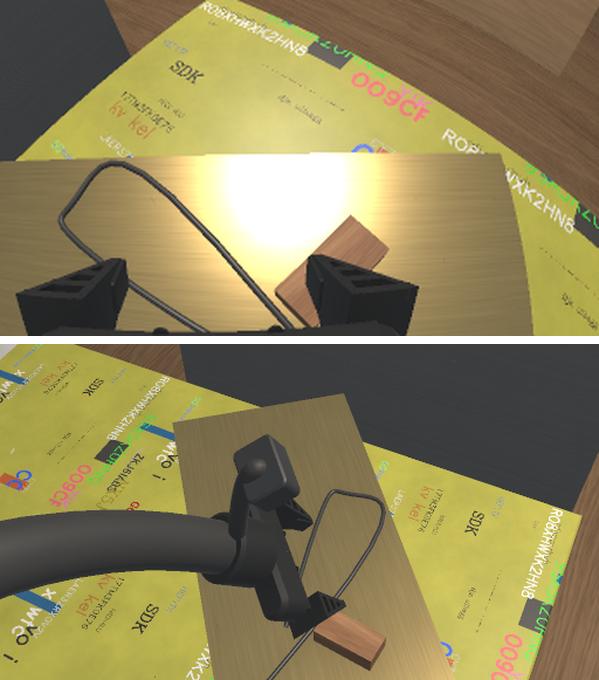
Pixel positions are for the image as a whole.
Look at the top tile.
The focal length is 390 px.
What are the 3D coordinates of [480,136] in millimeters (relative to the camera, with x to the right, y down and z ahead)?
(133, -23, 266)

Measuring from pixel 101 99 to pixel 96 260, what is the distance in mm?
140

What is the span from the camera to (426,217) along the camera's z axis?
233 mm

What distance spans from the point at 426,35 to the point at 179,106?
3.951 feet

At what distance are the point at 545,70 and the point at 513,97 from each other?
25.4 cm

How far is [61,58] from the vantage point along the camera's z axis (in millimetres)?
548

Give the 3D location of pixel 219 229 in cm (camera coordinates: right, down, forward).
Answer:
(-4.8, 3.7, 22.8)

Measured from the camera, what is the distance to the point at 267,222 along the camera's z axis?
0.231 m

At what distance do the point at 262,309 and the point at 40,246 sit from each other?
0.511 feet

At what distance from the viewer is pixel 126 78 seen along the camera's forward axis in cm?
29.3

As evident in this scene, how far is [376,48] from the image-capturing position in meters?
1.229

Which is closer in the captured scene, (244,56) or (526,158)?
(244,56)

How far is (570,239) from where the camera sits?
226mm

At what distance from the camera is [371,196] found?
0.240 metres

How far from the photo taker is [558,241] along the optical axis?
0.742 feet
